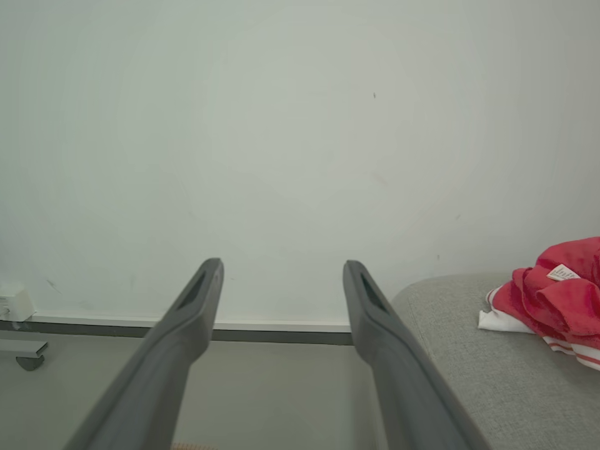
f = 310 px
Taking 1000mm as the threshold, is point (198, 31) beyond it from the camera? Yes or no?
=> no
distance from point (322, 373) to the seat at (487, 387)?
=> about 498mm
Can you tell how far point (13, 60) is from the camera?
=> about 621mm
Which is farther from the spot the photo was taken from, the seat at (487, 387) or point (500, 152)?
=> point (500, 152)
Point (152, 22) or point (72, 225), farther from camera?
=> point (72, 225)
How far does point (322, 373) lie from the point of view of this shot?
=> about 707mm
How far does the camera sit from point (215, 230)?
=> about 712mm
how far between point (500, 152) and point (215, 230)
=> about 607mm
